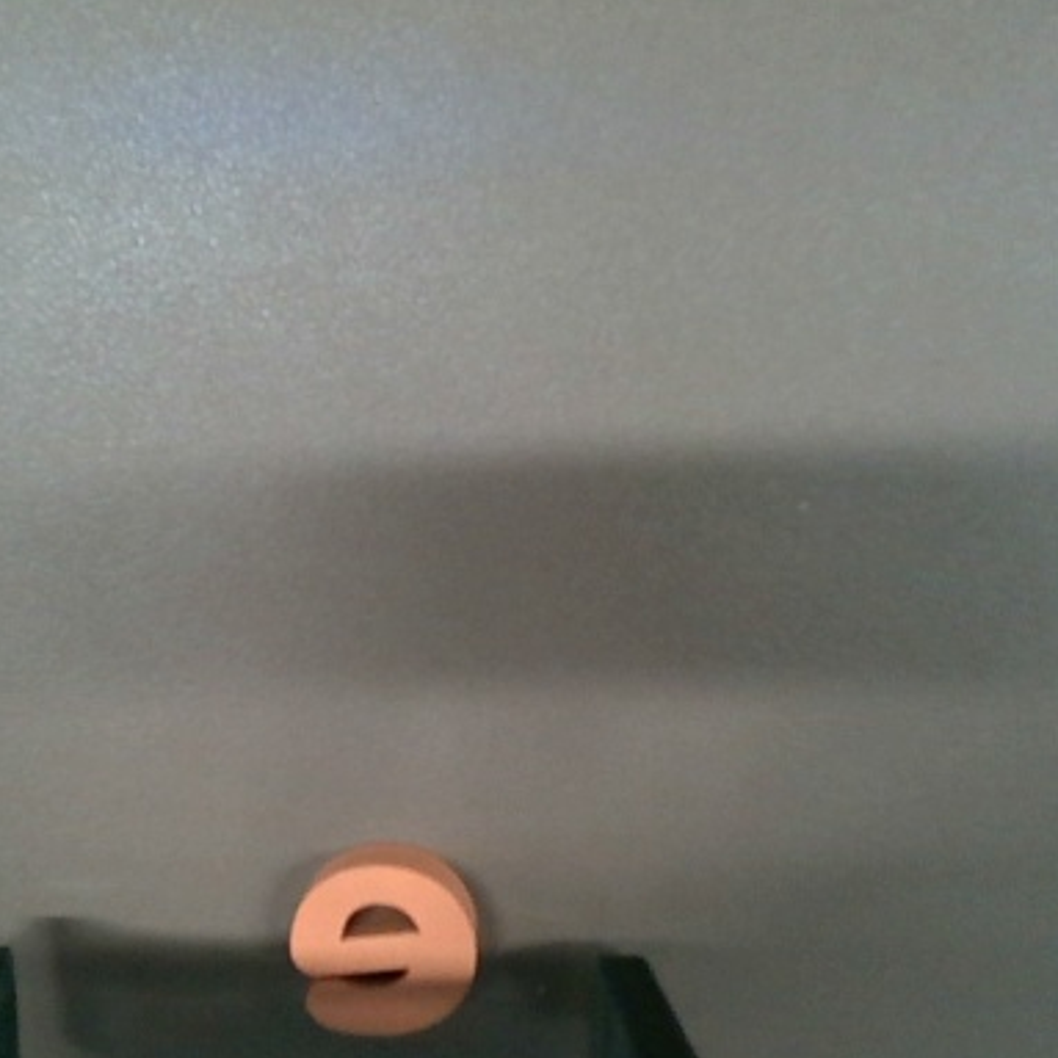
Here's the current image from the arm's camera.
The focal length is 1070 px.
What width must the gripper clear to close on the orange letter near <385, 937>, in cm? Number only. 2.5
